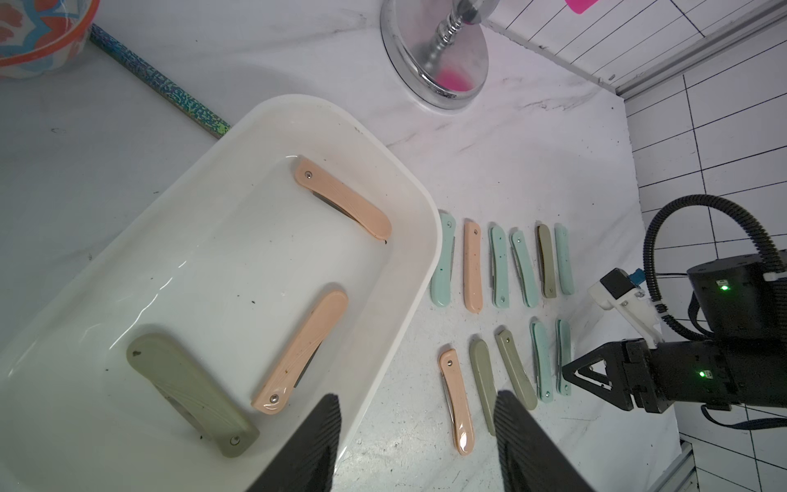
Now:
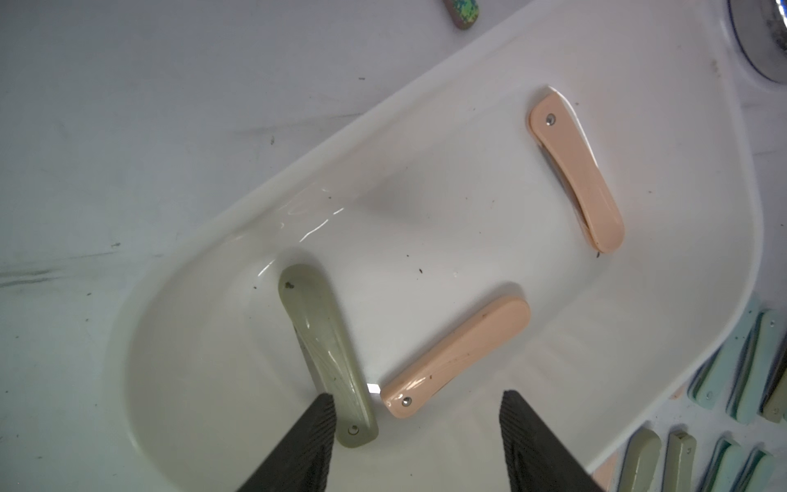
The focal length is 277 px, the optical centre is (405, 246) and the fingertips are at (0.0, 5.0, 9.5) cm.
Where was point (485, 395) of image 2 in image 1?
[338, 366]
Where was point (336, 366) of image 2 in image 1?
[202, 397]
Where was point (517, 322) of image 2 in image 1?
[338, 306]
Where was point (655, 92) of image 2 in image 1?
[349, 145]
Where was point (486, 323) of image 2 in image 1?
[315, 316]
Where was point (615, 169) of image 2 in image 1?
[366, 189]
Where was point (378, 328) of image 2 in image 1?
[232, 355]
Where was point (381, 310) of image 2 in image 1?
[230, 342]
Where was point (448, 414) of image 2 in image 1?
[315, 394]
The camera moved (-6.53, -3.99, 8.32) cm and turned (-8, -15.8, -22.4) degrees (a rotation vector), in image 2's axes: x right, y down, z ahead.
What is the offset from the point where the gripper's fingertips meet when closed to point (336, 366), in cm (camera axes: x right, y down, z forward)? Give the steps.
In image 1: (202, 397)
Lens distortion: small
Without the rotation = (202, 397) rotated by (8, 15.8, 22.4) degrees = (280, 275)
Shift in y = 275 - 366 = -91 px
Pixels from centre = 275 - 246 = 29 px
Depth = (focal length * move down - pixels from centre * move ahead) / shift = (277 * (-3.99) - 29 * 8.32) / (-91) = (-1105.23 - 241.28) / (-91) = -1346.51 / (-91) = 14.8 cm
Right of the camera: about -3.7 cm
Down from the camera: about 6.0 cm
Offset = (right, down, depth) - fingertips = (-3.7, 6.0, 14.8) - (0.0, 5.0, 9.5) = (-3.7, 1.0, 5.3) cm
If I closed now, would that point be between the fingertips? no
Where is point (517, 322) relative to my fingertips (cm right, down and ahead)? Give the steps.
In image 1: (338, 306)
Lens distortion: small
Without the rotation = (338, 306) rotated by (8, 15.8, 22.4) degrees = (405, 252)
Shift in x = 405 - 517 = -112 px
Pixels from centre = 405 - 405 = 0 px
Depth = (focal length * move right - pixels from centre * move ahead) / shift = (277 * (-6.53) - 0 * 8.32) / (-112) = (-1808.81 - 0) / (-112) = -1808.81 / (-112) = 16.2 cm
Right of the camera: about 6.6 cm
Down from the camera: about 4.1 cm
Offset = (right, down, depth) - fingertips = (6.6, 4.1, 16.2) - (0.0, 5.0, 9.5) = (6.6, -0.9, 6.7) cm
If I closed now, would that point be between the fingertips? no
